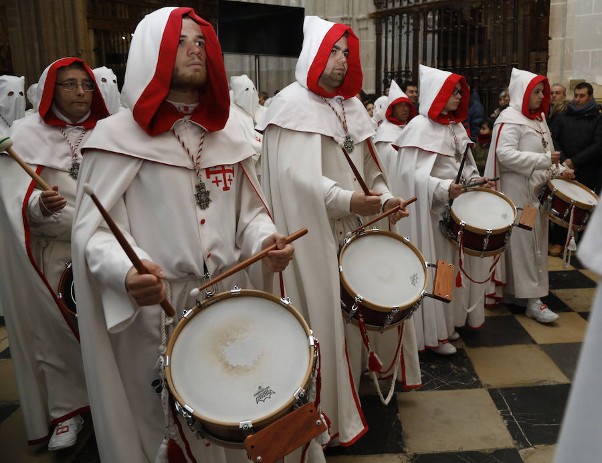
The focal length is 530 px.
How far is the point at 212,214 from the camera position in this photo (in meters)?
2.22

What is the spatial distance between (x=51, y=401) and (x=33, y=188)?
128 cm

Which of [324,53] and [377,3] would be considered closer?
[324,53]

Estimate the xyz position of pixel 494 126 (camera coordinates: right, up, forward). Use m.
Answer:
(1.84, 1.00, 5.07)

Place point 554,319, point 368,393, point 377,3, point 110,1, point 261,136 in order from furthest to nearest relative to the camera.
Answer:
1. point 377,3
2. point 110,1
3. point 261,136
4. point 554,319
5. point 368,393

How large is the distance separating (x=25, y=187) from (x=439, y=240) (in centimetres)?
293

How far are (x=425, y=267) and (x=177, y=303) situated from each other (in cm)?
143

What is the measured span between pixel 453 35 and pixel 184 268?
10.6 meters

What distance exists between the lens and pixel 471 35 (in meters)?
10.7

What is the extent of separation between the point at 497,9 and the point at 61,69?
9097mm

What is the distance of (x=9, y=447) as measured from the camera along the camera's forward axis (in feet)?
10.6

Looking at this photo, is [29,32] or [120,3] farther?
[120,3]

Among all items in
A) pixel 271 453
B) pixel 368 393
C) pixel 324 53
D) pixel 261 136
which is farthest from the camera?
pixel 261 136

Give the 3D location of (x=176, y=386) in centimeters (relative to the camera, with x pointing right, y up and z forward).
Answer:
(-42, -52, 179)

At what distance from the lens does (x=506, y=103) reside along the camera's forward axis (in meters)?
7.38

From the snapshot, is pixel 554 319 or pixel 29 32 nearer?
pixel 554 319

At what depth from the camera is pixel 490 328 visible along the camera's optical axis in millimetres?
4820

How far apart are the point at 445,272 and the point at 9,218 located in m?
2.53

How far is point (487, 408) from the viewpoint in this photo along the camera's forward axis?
348 cm

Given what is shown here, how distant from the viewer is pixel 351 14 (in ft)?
39.0

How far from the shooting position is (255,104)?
7.76m

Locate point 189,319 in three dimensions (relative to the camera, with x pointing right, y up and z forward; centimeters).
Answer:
(-40, -32, 194)

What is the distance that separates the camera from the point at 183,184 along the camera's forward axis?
2170 mm
